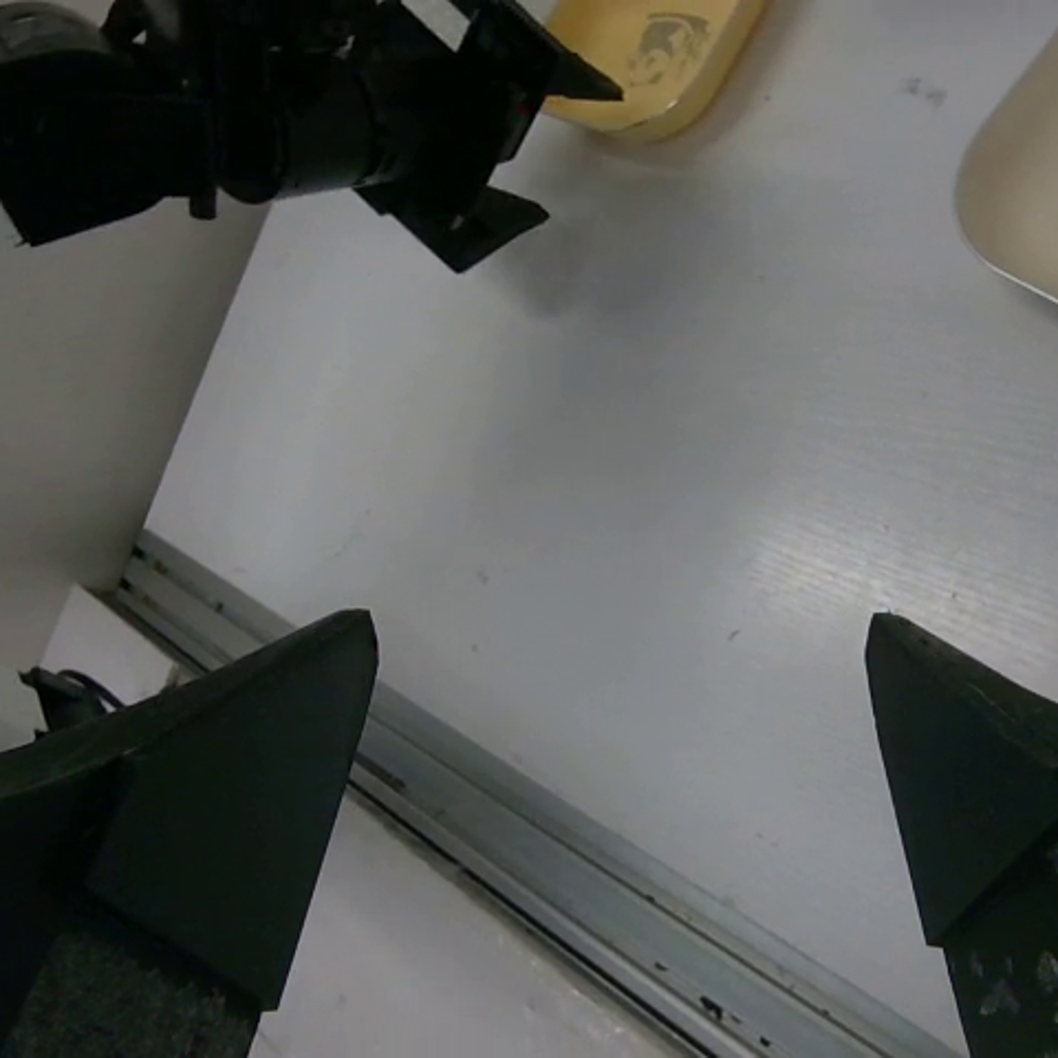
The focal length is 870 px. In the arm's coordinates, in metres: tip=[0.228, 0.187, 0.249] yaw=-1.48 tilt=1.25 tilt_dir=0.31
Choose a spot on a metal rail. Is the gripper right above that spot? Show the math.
Metal rail: pixel (587, 862)
Spot straight below the gripper: (972, 730)
Gap right in the image ≈ -0.187 m
Gap up in the image ≈ -0.053 m
Image right, in the arm's axes = (cos(yaw), sin(yaw)) = (cos(-1.48), sin(-1.48)) = (0.091, -0.996)
Image up, in the arm's axes = (-sin(yaw), cos(yaw)) = (0.996, 0.091)
Move = gap right × image right + gap up × image up = -0.187 × (0.091, -0.996) + (-0.053) × (0.996, 0.091) = (-0.070, 0.181) m
Target = tip + move = (0.228, 0.187) + (-0.070, 0.181) = (0.158, 0.368) m
Length of the move = √((-0.070)² + 0.181²) = 0.194 m
Lined up (within 0.02 m)? 0.194 ≥ 0.02, so no
